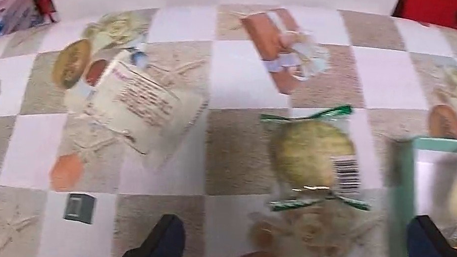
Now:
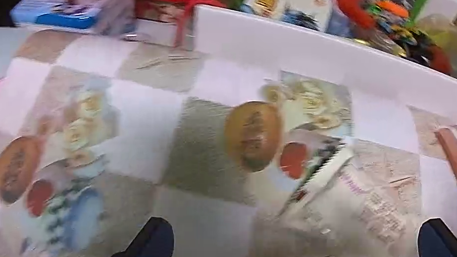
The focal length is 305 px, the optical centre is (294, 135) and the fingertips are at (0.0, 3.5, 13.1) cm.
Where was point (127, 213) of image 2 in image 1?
[1, 139]
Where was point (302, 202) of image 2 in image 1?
[90, 100]
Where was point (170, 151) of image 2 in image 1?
[24, 92]
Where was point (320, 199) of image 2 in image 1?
[97, 94]
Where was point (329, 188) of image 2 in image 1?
[105, 83]
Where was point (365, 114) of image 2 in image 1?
[164, 22]
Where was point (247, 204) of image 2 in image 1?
[63, 112]
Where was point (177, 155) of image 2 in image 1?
[27, 93]
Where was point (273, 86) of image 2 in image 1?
[91, 26]
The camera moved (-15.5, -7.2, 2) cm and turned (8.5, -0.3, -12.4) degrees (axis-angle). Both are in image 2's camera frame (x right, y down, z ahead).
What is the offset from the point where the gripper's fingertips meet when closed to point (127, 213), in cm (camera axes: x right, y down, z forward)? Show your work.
Match in image 1: (1, 139)
Lens distortion: too large to triangulate
Depth ≈ 15.6 cm
Right of the camera ≈ -9.8 cm
Down from the camera ≈ 4.6 cm
From the fingertips = (right, down, depth) - fingertips = (-9.8, 4.6, 15.6) - (0.0, 3.5, 13.1) = (-9.8, 1.1, 2.5) cm
Between the fingers? no
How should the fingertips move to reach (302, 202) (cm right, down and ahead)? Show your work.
Match in image 1: (90, 100)
Lens distortion: too large to triangulate
Depth ≈ 18.2 cm
Right of the camera = (x - centre x) * depth / focal length = (302 - 294) * 18.2 / 305 = 0.5 cm
Down from the camera = (y - centre y) * depth / focal length = (202 - 135) * 18.2 / 305 = 4.0 cm
From the fingertips = (right, down, depth) - fingertips = (0.5, 4.0, 18.2) - (0.0, 3.5, 13.1) = (0.5, 0.5, 5.1) cm
Between the fingers? no
